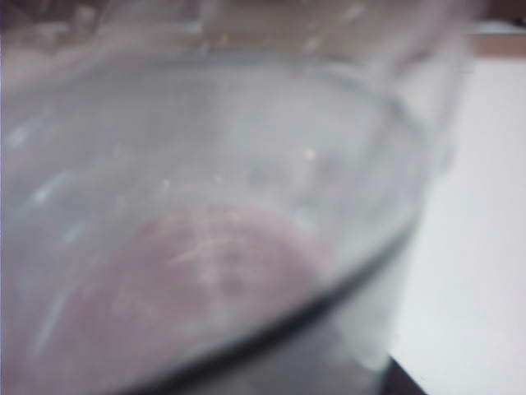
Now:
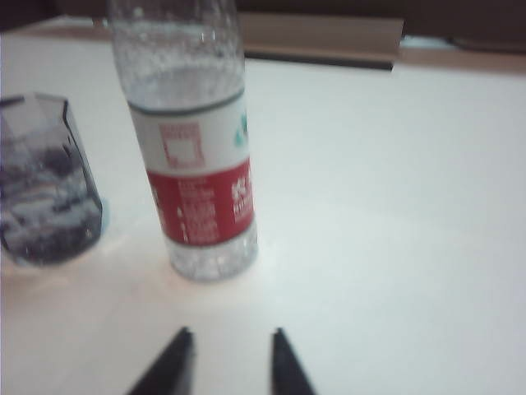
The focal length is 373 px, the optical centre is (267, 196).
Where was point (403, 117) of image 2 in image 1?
[512, 137]
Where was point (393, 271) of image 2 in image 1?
out of view
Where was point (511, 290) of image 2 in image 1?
out of view
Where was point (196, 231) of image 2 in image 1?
out of view
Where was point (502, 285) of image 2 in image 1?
out of view
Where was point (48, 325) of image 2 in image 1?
out of view
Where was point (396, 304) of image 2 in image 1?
out of view
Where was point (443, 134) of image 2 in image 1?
out of view
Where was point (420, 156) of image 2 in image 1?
out of view
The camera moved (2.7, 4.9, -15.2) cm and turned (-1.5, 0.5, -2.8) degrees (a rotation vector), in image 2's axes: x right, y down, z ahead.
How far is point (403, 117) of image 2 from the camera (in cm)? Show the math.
In image 1: (512, 137)
Lens distortion: small
Corrected for the turn = (512, 137) rotated by (1.5, -0.5, 2.8) degrees = (511, 139)
Disparity in x = 511 − 403 = 108 px
Pixels from centre = 511 − 267 = 244 px
Depth = (focal length × move right − pixels from centre × move ahead) ÷ disparity = (373 × 2.7 − 244 × (-15.2)) ÷ 108 = (1007.1 − (-3708.8)) ÷ 108 = 4715.9 ÷ 108 = 43.7 cm
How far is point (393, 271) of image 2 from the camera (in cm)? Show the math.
In image 1: out of view, so can't triangulate
Depth ≈ 24.9 cm
